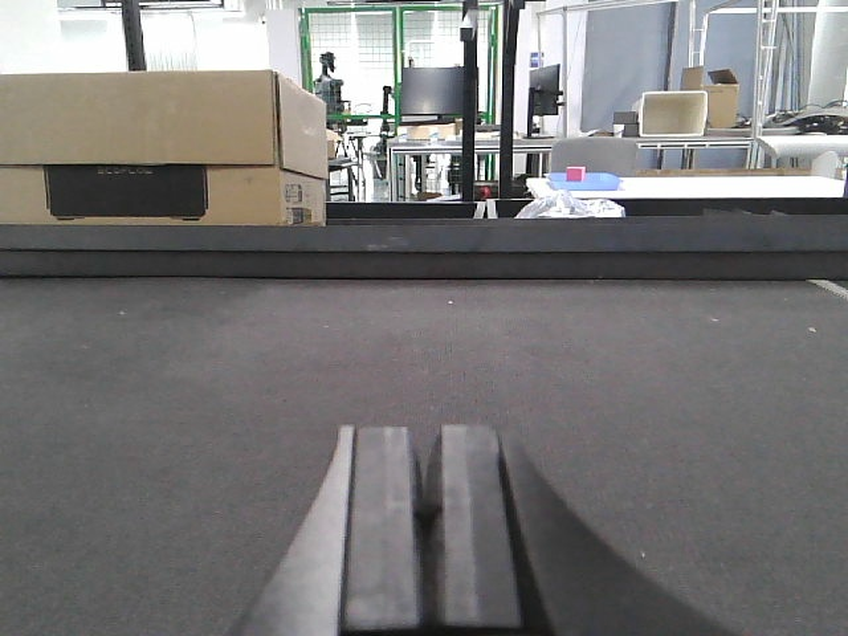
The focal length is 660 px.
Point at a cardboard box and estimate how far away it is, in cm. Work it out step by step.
Position in the image: (210, 146)
Edges: (163, 72), (163, 223)
Size in pixels = 223 - 72 = 151 px
Actual size ≈ 20.8 cm
Depth = focal length × actual size / size in pixels = 660 × 20.8 / 151 = 90.9 cm
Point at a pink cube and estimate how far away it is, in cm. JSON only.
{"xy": [573, 175], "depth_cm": 217.2}
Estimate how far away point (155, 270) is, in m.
0.960
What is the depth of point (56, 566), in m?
0.361
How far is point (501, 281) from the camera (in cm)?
89.3
